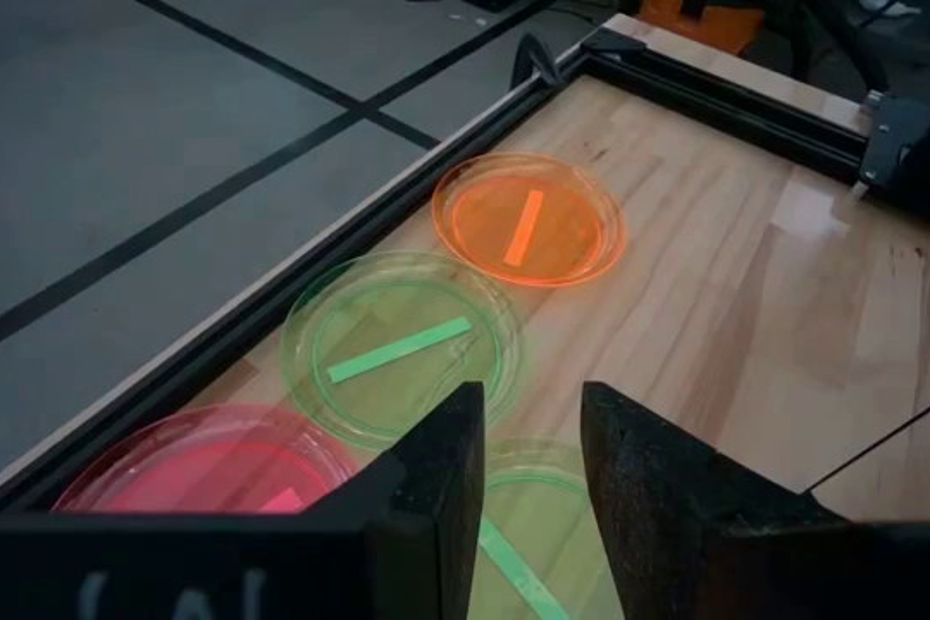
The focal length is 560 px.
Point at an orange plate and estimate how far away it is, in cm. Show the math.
Pixel: (527, 217)
Endpoints: (434, 220), (622, 220)
Size in pixels = 622 - 434 = 188 px
Real size ≈ 15.9 cm
Depth = focal length × real size / size in pixels = 560 × 15.9 / 188 = 47.4 cm
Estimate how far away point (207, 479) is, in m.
0.30
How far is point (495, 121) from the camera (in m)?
0.53
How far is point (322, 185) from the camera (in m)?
1.72
